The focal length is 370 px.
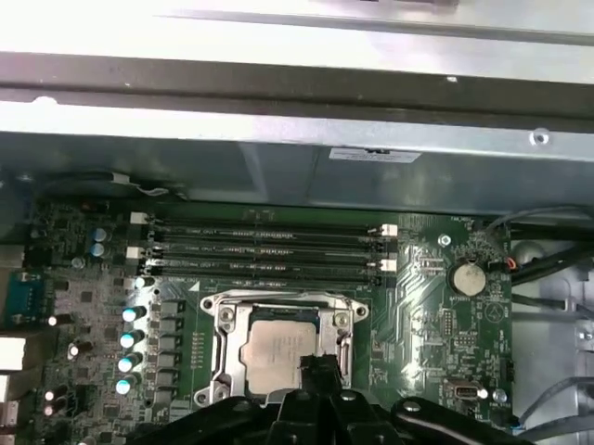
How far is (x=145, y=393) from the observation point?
0.22 meters

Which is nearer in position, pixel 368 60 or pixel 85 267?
pixel 85 267

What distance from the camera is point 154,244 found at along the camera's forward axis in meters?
0.22

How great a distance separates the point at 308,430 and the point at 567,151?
9.2 centimetres

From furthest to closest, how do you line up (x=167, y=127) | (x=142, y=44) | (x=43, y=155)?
1. (x=142, y=44)
2. (x=43, y=155)
3. (x=167, y=127)

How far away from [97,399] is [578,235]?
0.33 meters

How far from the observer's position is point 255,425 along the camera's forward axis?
105 mm

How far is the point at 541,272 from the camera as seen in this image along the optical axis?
24.1cm

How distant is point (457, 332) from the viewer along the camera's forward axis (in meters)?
0.23

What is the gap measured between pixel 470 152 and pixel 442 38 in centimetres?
23.2

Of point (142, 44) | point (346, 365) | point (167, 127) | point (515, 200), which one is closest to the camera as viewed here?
point (167, 127)

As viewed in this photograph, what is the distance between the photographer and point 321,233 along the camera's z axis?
23.0 centimetres

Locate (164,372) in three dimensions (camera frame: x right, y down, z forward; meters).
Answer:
(-0.077, 0.086, 0.215)

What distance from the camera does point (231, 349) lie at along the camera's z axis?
21.8 cm

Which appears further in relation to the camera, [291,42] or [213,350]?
[291,42]

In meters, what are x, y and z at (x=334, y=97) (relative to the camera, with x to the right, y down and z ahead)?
(0.009, -0.029, 0.084)

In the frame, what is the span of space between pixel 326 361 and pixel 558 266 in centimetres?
18.9

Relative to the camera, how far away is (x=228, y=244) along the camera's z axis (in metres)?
0.23

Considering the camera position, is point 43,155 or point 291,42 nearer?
point 43,155

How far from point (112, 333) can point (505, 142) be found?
22.7cm

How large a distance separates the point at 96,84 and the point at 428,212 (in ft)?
0.65

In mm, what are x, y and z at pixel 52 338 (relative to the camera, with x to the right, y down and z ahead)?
(-145, 67, 217)

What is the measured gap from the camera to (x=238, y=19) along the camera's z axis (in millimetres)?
267
